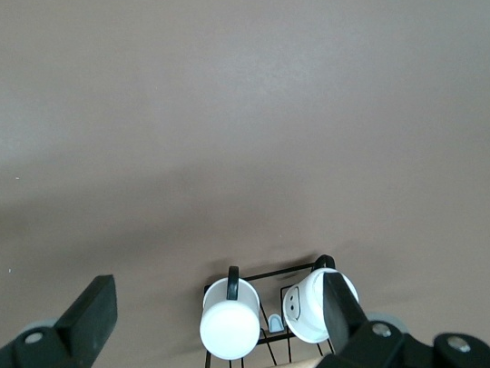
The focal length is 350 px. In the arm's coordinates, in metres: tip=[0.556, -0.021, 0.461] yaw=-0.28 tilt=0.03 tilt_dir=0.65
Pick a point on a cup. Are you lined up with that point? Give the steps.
Cup: pixel (230, 318)
Where the gripper would land: (230, 161)
Error right in the image ≈ -0.002 m
Error up in the image ≈ -0.202 m
Image right, in the arm's axes = (cos(yaw), sin(yaw)) = (cos(-0.28), sin(-0.28)) = (0.961, -0.276)
Image up, in the arm's axes = (-sin(yaw), cos(yaw)) = (0.276, 0.961)
Move = error right × image right + error up × image up = -0.002 × (0.961, -0.276) + (-0.202) × (0.276, 0.961) = (-0.058, -0.194) m
Target = tip + move = (0.556, -0.021) + (-0.058, -0.194) = (0.498, -0.215) m
Length of the move = √((-0.058)² + (-0.194)²) = 0.202 m
Lined up (within 0.02 m)? 0.202 ≥ 0.02, so no
